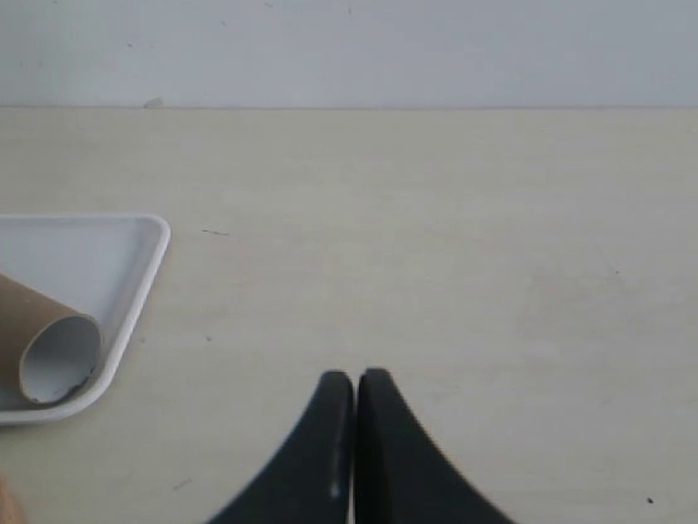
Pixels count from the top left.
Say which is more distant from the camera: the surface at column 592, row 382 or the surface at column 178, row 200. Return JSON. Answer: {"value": "surface at column 178, row 200"}
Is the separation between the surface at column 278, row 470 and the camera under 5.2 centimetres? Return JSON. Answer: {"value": false}
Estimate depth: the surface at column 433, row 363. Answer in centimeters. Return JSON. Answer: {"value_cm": 36.2}
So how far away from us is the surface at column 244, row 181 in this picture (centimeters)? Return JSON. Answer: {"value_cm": 54.1}
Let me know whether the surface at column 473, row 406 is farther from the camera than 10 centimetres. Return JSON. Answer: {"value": true}
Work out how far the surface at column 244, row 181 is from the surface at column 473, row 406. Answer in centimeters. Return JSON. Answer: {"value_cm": 29.8}
